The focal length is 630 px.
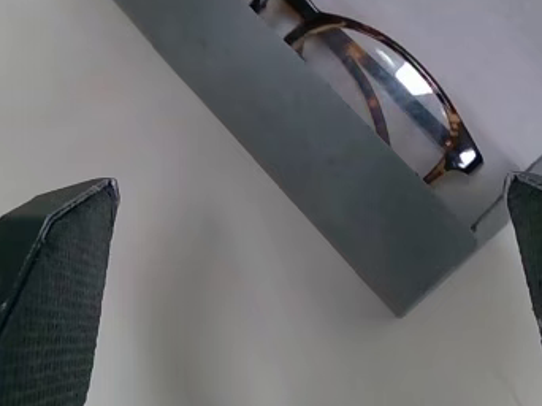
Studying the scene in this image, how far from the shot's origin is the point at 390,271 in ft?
0.496

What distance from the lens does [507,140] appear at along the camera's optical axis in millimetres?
187

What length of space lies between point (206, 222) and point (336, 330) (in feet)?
0.139

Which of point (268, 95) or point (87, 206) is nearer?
point (87, 206)

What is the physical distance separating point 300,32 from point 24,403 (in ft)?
0.458

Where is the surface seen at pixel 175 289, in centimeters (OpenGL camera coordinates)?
(-2.3, -2.1, -15.2)

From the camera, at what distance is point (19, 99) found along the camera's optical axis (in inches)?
6.69

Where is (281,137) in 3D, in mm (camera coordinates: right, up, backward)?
(3, 17, -161)

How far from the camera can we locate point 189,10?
166mm

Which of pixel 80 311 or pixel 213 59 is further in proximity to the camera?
pixel 213 59

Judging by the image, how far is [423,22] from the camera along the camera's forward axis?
202 millimetres

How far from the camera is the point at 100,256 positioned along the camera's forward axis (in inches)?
3.73

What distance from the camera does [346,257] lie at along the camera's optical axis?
16.3cm

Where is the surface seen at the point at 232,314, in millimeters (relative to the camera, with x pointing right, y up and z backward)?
(-9, -27, -152)

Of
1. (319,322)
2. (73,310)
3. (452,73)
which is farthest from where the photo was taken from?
(452,73)

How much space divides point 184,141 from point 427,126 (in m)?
0.068

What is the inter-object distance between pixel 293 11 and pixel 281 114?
48 millimetres

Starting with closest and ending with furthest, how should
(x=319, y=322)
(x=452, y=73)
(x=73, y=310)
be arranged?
(x=73, y=310) → (x=319, y=322) → (x=452, y=73)

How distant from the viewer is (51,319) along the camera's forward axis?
73mm

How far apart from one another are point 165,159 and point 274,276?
44 mm

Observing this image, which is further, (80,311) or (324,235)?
(324,235)

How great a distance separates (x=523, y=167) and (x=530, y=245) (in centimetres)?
9.5

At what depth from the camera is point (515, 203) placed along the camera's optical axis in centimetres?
10.3
